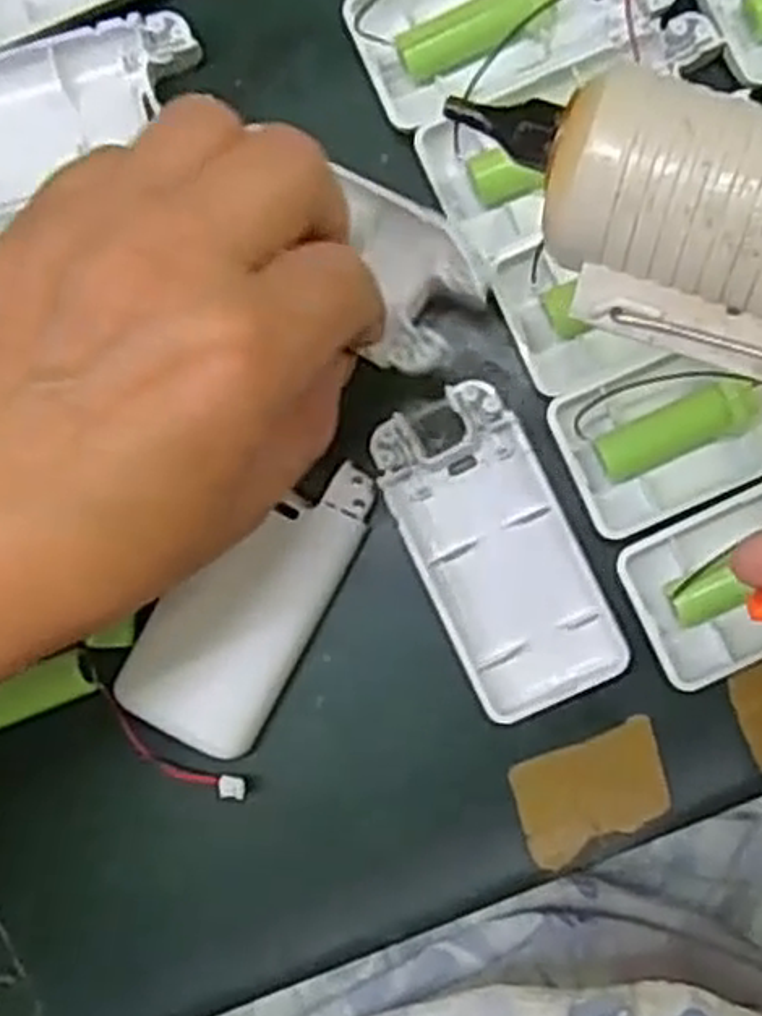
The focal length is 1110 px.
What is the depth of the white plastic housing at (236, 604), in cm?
33.0
